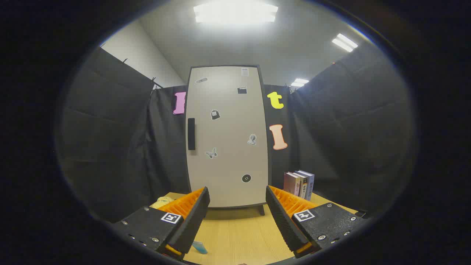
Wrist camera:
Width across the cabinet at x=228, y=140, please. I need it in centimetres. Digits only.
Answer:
33.8
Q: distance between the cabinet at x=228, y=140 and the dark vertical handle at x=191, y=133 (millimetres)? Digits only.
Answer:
158
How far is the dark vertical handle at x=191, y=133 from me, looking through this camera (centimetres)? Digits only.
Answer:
47.1
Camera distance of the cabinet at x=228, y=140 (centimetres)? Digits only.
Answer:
49.2
